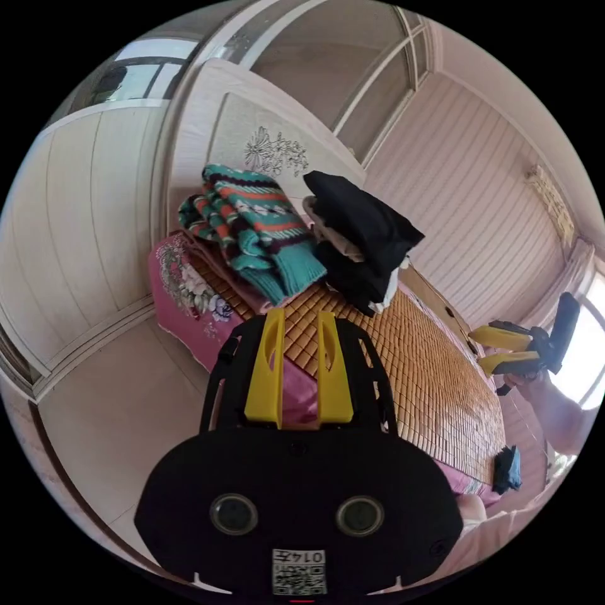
How far does the surface at <428, 203> lie from the point of view of this shot?
7.1 feet
In this picture, how far from the camera is the surface at <444, 271>?
8.5 feet
Please report the distance between the lens and the surface at <456, 289>.
8.5 feet
Of the surface at <408, 167> and the surface at <346, 174>, is the latter farther from the camera? Answer yes or no.
no
